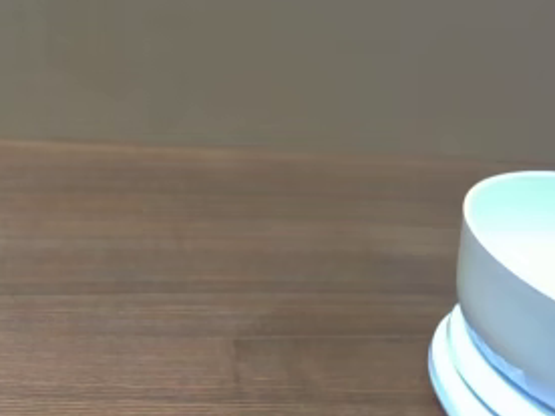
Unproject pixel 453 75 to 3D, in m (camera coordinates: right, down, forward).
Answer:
(0.157, -0.122, 0.648)

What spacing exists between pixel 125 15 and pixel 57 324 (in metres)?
0.300

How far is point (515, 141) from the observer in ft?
2.290

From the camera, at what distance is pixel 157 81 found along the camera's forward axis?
586mm

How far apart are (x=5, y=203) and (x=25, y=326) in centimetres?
15.1

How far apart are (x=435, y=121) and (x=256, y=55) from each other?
19.0 cm

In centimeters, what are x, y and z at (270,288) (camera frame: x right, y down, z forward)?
(-0.6, 5.3, 43.5)

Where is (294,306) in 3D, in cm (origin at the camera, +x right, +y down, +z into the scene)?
(0.9, 6.3, 42.4)

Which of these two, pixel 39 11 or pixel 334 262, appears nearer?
pixel 334 262

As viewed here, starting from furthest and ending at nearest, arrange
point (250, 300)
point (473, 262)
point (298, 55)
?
point (298, 55), point (250, 300), point (473, 262)

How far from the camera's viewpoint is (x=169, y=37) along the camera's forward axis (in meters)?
0.569

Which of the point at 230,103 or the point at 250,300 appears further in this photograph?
the point at 230,103

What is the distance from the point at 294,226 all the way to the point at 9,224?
8.50 inches

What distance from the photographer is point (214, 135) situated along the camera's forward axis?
624 millimetres

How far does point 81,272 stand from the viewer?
0.412m

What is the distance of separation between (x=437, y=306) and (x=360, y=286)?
4.9 centimetres

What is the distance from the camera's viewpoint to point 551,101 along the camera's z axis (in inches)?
26.93

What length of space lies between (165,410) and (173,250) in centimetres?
15.3

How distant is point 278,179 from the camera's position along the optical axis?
585 mm

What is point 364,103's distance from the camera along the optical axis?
0.642 metres

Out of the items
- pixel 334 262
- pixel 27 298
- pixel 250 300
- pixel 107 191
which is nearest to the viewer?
pixel 27 298

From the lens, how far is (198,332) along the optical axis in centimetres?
38.3

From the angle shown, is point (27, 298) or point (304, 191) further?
point (304, 191)
